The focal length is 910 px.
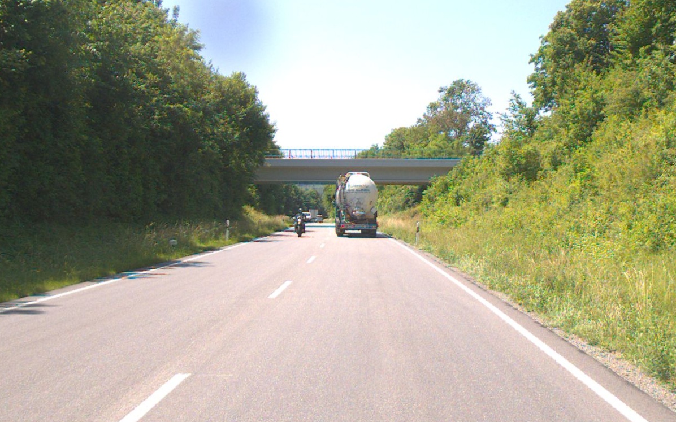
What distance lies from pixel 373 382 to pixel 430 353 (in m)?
1.70

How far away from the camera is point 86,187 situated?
34845 mm

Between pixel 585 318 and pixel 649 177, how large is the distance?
18.4 metres

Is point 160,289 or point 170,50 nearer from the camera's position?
point 160,289

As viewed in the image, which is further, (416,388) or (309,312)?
(309,312)

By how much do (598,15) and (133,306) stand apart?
194 ft

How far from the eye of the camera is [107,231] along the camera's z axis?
36623 mm

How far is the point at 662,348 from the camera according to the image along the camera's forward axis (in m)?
9.04

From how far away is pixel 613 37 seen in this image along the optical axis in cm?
6623

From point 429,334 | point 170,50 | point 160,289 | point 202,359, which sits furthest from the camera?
point 170,50

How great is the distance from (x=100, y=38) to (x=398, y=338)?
83.4 feet

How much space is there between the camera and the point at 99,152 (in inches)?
1331

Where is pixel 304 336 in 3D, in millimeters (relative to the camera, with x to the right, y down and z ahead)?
(-406, 1483, 11373)

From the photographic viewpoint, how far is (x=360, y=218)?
183ft

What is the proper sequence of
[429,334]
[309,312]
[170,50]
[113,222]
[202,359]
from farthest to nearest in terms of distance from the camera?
[170,50] > [113,222] > [309,312] > [429,334] > [202,359]

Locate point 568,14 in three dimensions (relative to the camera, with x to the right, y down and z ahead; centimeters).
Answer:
(1817, -1481, 7112)

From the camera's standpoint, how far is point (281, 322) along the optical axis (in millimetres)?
12712

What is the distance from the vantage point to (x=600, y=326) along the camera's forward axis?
1165cm

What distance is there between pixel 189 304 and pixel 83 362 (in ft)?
19.9

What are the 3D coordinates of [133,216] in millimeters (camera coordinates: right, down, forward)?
(-9457, 235, 42866)

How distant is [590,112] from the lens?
5350 centimetres

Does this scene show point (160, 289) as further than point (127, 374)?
Yes

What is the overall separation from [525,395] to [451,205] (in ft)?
219
